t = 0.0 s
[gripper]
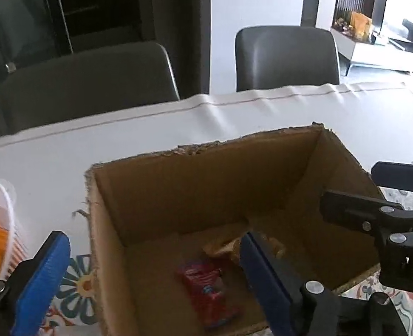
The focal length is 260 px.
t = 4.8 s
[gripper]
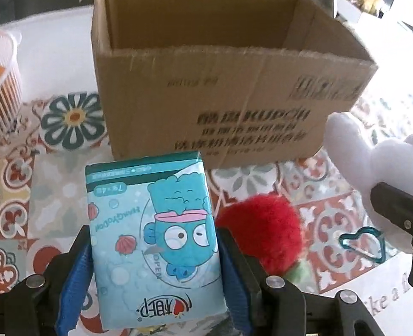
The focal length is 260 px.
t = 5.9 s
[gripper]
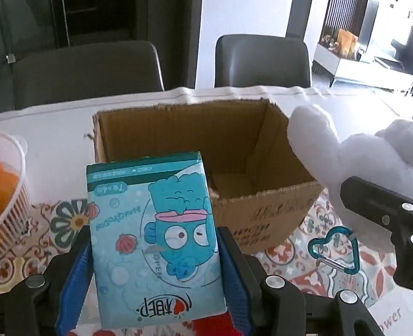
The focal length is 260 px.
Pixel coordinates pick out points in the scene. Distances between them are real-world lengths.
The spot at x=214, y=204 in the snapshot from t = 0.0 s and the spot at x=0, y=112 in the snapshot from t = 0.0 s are 1583mm apart.
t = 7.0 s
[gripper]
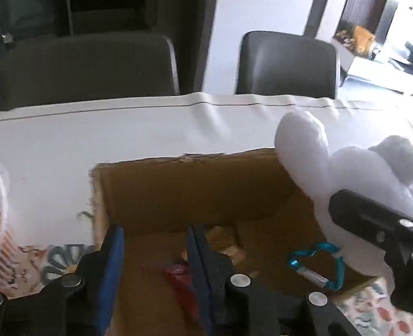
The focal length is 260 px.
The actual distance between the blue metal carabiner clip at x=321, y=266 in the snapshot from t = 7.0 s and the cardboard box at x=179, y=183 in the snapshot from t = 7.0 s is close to 195mm.
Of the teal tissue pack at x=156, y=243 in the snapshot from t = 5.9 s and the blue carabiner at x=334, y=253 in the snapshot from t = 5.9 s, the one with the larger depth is the blue carabiner.
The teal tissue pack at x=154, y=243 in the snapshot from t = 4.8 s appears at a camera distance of 97mm.
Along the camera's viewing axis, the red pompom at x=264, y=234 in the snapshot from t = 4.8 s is 180mm out.
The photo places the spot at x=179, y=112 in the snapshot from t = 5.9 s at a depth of 312mm.
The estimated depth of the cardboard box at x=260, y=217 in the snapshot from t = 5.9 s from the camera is 257mm.
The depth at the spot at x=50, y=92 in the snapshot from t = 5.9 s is 520mm.
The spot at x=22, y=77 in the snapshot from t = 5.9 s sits 476mm from the camera.
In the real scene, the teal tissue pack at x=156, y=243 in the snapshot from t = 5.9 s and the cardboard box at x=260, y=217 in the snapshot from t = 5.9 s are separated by 177mm, point to point.
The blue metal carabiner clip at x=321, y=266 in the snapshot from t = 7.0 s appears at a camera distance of 271mm.
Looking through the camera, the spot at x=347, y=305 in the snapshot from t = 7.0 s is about 309mm away.
